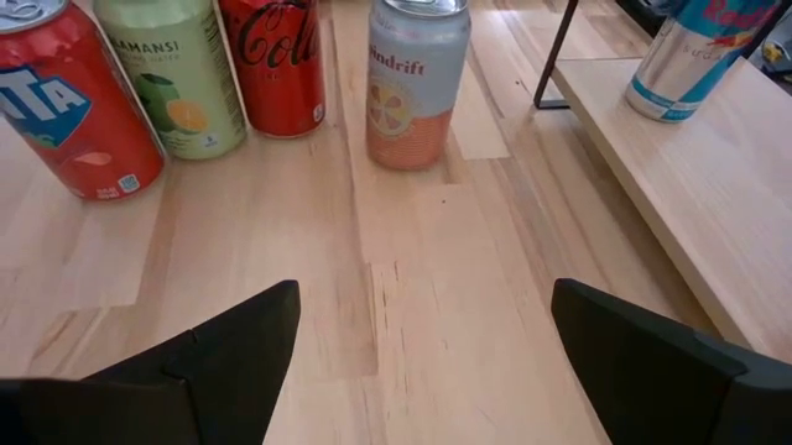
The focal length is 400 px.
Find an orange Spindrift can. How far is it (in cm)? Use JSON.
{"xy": [418, 80], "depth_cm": 25.4}
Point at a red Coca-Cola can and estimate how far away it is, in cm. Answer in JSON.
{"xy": [275, 64], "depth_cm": 27.5}
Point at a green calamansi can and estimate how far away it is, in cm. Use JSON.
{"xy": [186, 74], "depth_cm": 25.3}
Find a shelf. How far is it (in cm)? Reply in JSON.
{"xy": [705, 186], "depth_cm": 27.1}
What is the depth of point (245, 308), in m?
0.09
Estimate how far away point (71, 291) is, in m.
0.24
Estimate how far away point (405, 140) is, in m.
0.29
